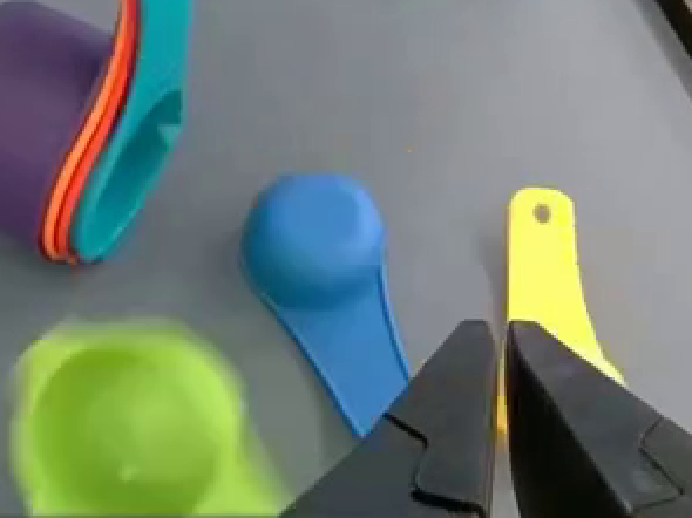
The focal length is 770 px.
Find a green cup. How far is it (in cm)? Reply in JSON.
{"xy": [134, 446], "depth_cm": 25.0}
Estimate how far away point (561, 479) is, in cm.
7.7
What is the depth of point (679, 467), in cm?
6.6
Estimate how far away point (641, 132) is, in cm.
42.3
